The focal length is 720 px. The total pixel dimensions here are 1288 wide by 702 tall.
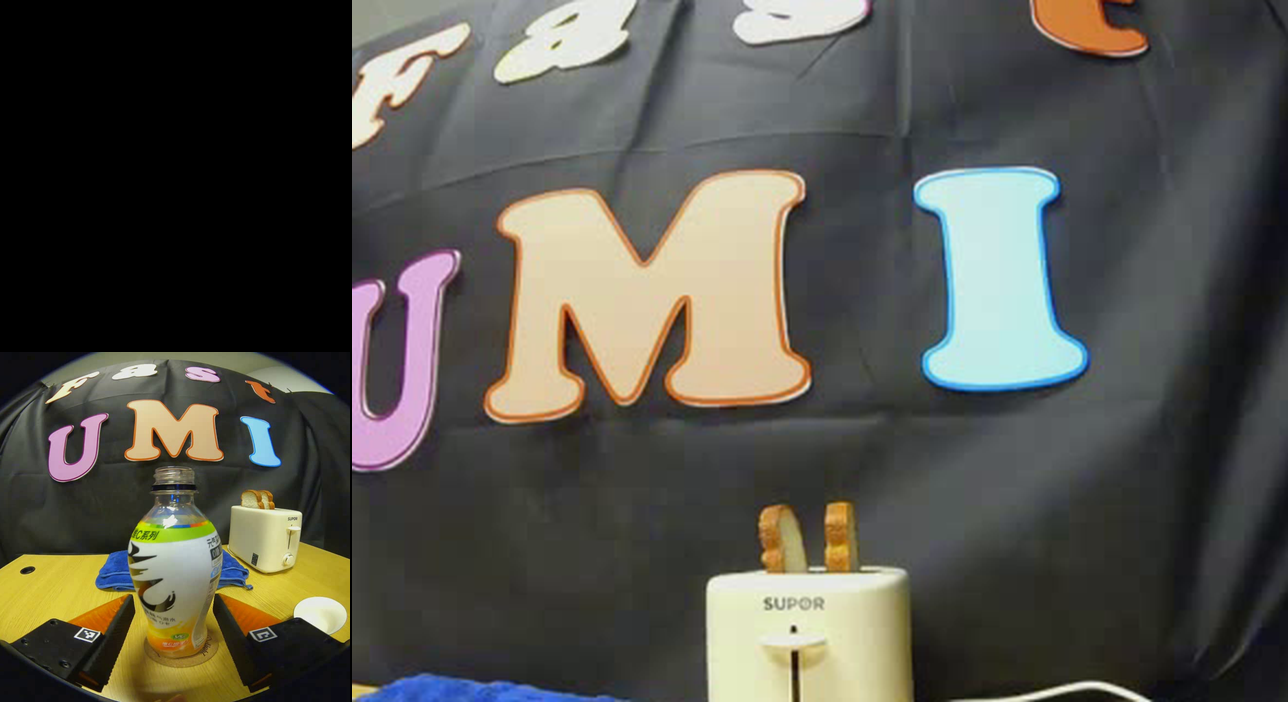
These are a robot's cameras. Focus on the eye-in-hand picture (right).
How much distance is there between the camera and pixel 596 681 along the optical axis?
68.2 centimetres

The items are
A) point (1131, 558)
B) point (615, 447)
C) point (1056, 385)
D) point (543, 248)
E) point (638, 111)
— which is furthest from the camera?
point (638, 111)

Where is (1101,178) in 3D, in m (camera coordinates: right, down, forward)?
(0.321, -0.253, 0.783)

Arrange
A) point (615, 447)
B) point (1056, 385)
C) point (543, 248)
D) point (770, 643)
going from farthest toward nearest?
1. point (543, 248)
2. point (615, 447)
3. point (1056, 385)
4. point (770, 643)

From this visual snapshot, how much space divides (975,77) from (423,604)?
3.404ft

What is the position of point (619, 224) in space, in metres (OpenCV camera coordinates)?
(-0.245, -0.188, 0.844)

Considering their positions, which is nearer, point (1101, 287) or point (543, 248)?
point (1101, 287)

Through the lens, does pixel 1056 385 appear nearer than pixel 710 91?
Yes

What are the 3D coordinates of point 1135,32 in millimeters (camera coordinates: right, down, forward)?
(440, -593, 905)

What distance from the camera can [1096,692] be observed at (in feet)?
1.88

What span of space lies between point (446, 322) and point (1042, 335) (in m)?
0.71

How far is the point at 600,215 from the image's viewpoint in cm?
83.9

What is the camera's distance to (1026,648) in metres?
0.60

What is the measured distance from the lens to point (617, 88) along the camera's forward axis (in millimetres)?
930

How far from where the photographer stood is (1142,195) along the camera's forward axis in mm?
754

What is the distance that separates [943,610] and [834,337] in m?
0.35

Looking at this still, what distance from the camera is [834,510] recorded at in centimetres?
53.1

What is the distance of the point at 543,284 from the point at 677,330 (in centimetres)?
18.4

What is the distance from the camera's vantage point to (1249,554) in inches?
21.58

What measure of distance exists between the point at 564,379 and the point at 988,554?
20.21 inches

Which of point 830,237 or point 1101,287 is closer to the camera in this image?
point 1101,287

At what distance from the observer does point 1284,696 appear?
50.4 cm

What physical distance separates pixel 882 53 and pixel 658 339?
0.56 meters
